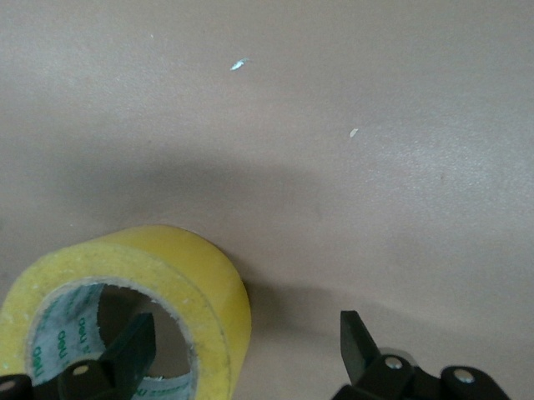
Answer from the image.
the tape seen at 48,321 distance from fingertips (cm): 9.3
